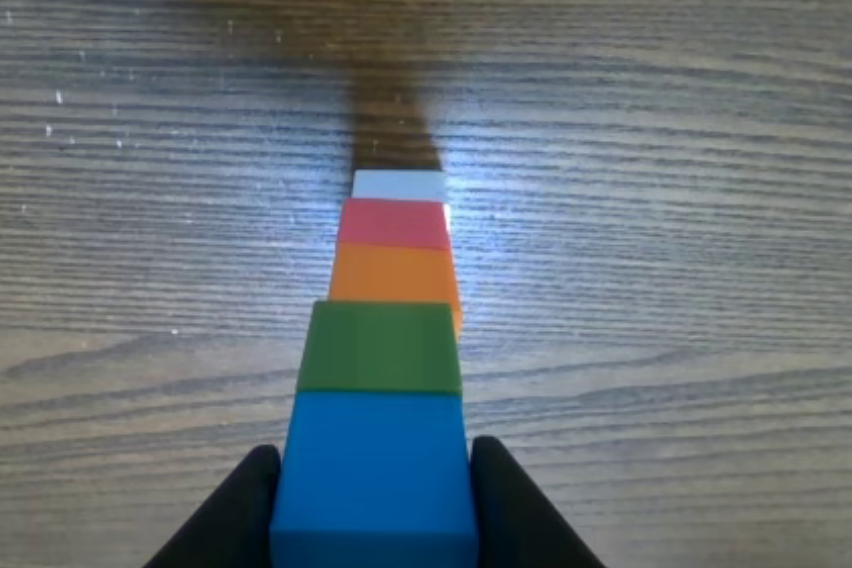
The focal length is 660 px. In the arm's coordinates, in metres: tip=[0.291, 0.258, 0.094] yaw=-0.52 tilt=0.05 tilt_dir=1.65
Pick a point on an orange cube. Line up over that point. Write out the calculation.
Orange cube: at (380, 271)
Going straight down, the gripper lands at: (364, 480)
Error right in the image ≈ 0.001 m
Error up in the image ≈ 0.013 m
Image right, in the arm's axes = (cos(yaw), sin(yaw)) = (cos(-0.52), sin(-0.52)) = (0.868, -0.497)
Image up, in the arm's axes = (-sin(yaw), cos(yaw)) = (0.497, 0.868)
Move = error right × image right + error up × image up = 0.001 × (0.868, -0.497) + 0.013 × (0.497, 0.868) = (0.007, 0.011) m
New position = tip + move = (0.291, 0.258) + (0.007, 0.011) = (0.298, 0.269) m
Distance to move = √(0.007² + 0.011²) = 0.013 m
Lined up before moving (within 0.02 m)? 0.013 < 0.02, so yes
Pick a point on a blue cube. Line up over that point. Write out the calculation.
Blue cube: at (372, 520)
Going straight down, the gripper lands at: (364, 480)
Error right in the image ≈ 0.001 m
Error up in the image ≈ 0.012 m (measured in the arm's xy plane; from this camera angle, the point appears below the landing spot)
Image right, in the arm's axes = (cos(yaw), sin(yaw)) = (cos(-0.52), sin(-0.52)) = (0.868, -0.497)
Image up, in the arm's axes = (-sin(yaw), cos(yaw)) = (0.497, 0.868)
Move = error right × image right + error up × image up = 0.001 × (0.868, -0.497) + 0.012 × (0.497, 0.868) = (0.007, 0.010) m
New position = tip + move = (0.291, 0.258) + (0.007, 0.010) = (0.298, 0.268) m
Distance to move = √(0.007² + 0.010²) = 0.012 m
Lined up before moving (within 0.02 m)? 0.012 < 0.02, so yes
